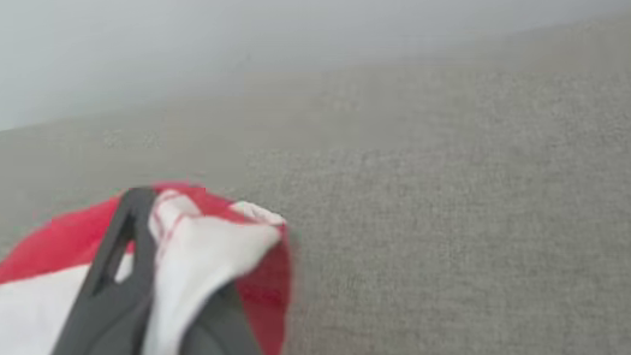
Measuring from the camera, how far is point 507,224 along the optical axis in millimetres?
246

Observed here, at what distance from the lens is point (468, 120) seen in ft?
0.970

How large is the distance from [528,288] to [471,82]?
12.5cm

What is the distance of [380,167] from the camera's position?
0.950 ft

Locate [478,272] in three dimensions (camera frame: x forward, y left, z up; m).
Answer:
(0.234, -0.055, -0.034)

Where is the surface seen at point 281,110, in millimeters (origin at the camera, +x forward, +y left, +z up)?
(352, 20, 37)

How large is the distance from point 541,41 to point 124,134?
25.4 cm

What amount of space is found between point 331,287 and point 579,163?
0.349ft

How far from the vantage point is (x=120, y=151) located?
0.381 meters

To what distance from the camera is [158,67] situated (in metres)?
0.688

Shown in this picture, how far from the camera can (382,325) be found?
0.230 m

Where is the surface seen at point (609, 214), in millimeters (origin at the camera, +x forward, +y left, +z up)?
(237, -99, -13)

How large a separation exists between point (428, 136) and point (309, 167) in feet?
0.185

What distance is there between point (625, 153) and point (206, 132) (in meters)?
0.208

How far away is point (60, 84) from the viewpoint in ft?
2.395

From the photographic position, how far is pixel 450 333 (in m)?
0.220

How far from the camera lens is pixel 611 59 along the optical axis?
30.0 cm
